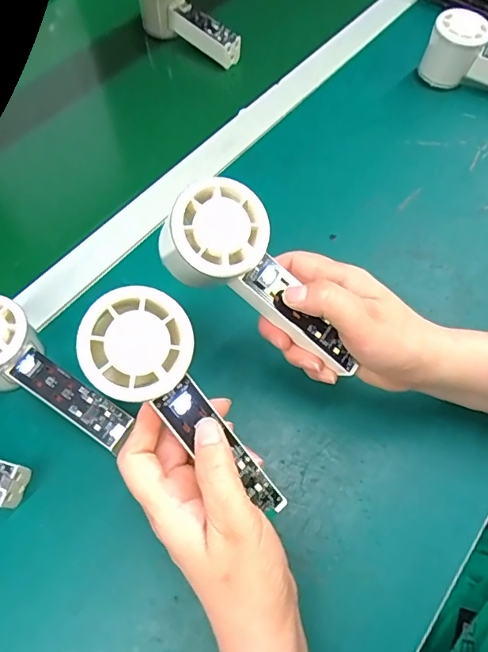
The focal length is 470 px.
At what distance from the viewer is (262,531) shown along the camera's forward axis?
0.788ft

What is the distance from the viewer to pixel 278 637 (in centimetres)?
23.4

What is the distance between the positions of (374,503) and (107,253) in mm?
296

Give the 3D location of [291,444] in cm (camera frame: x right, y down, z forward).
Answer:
(3.4, 8.6, 35.1)

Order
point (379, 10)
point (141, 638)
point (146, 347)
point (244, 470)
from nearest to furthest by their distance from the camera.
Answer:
point (146, 347) < point (244, 470) < point (141, 638) < point (379, 10)

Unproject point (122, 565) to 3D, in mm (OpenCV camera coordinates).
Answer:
(-79, 155, 314)

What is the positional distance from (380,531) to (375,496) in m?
0.022

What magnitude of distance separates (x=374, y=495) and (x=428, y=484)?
0.129ft

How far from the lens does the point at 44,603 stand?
11.93 inches

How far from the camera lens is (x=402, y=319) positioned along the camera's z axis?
287 millimetres

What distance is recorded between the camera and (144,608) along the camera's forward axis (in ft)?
0.997

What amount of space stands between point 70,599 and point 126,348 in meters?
0.181

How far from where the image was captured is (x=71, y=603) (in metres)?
0.303

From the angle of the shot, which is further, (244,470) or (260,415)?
(260,415)

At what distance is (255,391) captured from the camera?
1.237 ft

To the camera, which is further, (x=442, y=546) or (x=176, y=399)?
(x=442, y=546)

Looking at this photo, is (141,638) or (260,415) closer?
(141,638)

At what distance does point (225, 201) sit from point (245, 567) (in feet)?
0.627

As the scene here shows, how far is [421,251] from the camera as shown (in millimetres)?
429

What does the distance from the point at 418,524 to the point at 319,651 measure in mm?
100

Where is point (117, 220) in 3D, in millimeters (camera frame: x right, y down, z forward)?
(-122, -102, 450)

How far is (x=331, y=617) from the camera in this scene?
0.993 feet

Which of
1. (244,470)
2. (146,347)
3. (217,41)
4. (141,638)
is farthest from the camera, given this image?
(217,41)
